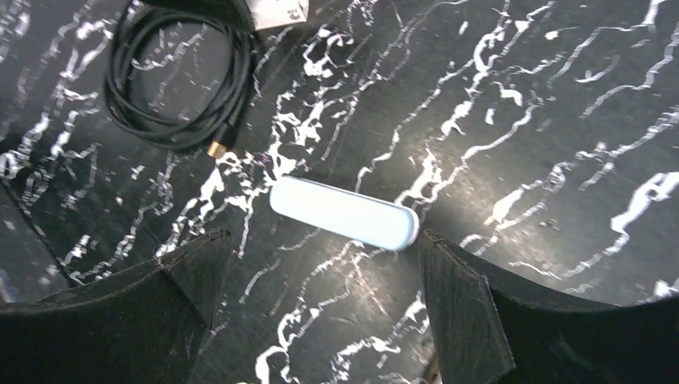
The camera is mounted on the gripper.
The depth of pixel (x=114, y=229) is 33.5 cm.
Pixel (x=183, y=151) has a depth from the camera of 31.6 cm.
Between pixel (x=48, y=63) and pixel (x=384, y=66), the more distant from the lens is pixel (x=48, y=63).
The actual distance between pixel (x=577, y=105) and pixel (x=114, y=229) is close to 40.6 cm.
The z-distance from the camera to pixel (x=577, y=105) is 23.4 cm.
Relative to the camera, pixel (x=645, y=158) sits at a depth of 22.3 cm.
